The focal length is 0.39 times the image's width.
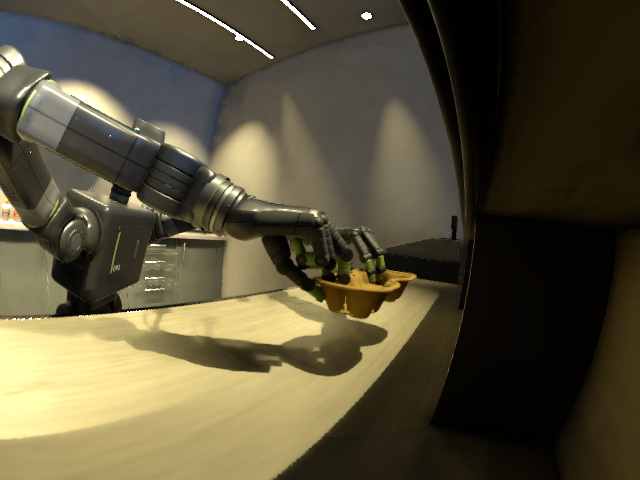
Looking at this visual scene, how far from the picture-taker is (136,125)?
0.463m

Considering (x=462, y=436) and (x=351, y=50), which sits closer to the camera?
(x=462, y=436)

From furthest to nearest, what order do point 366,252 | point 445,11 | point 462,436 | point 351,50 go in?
point 351,50
point 366,252
point 462,436
point 445,11

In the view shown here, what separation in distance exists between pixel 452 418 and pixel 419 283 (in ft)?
2.872

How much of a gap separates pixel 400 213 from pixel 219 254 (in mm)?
1849

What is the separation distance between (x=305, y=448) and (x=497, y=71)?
219mm

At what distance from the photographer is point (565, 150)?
4.1cm

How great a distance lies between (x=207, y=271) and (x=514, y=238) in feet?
8.515

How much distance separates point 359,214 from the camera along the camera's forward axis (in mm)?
1713

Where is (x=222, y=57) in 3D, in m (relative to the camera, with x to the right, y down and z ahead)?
(-1.090, -2.041, 2.141)

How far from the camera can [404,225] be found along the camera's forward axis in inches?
60.48

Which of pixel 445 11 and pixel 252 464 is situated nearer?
pixel 445 11

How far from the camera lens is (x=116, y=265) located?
0.496m

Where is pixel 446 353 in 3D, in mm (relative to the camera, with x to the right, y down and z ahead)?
(194, 174, 324)

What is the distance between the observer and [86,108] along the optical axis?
0.143 m

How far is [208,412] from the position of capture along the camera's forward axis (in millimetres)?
164

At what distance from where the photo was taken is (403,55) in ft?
4.991

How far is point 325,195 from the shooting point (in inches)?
73.63

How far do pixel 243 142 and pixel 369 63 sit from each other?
1.507 metres

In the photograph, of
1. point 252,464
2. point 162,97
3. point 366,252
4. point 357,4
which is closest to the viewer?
point 252,464

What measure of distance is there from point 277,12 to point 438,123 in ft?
5.401

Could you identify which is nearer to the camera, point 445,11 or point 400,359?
point 445,11

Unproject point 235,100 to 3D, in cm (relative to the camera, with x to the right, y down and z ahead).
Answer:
(-103.7, -171.1, 263.3)
